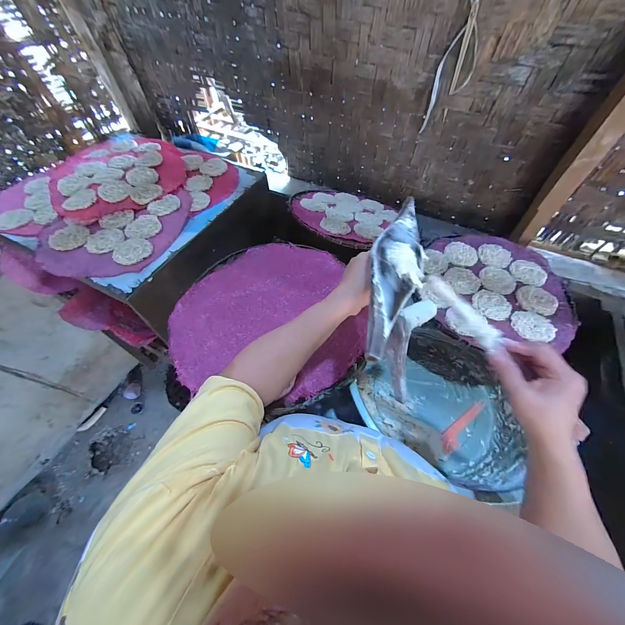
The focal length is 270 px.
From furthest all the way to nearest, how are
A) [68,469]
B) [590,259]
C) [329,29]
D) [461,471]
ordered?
[68,469] > [590,259] > [329,29] > [461,471]

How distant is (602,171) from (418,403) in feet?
2.28

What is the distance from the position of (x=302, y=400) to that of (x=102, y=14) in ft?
4.43

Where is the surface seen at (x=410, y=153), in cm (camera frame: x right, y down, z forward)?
(28.3, -45.9, 77.4)

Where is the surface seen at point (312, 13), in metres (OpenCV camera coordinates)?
(-0.001, -0.711, 0.639)

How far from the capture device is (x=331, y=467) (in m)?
0.28

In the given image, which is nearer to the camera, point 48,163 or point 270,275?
point 270,275

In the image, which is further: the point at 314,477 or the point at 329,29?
the point at 329,29

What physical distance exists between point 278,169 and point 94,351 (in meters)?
1.19

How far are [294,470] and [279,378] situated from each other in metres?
0.13

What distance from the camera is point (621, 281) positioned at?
740 millimetres

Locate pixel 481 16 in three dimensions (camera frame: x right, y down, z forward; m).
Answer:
(0.328, -0.573, 0.520)

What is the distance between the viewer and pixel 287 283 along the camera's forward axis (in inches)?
23.53

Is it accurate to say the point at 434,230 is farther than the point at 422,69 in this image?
Yes

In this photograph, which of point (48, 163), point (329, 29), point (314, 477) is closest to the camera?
point (314, 477)

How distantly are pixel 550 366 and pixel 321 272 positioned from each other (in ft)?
1.40

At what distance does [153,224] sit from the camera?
0.66 m

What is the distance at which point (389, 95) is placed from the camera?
682 millimetres

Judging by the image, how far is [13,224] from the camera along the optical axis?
0.66 meters

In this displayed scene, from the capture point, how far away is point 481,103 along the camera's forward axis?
62.1 centimetres

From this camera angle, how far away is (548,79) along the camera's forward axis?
54.6 cm

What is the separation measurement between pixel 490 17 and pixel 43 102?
1.32 metres

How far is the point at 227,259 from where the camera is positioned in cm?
63.8
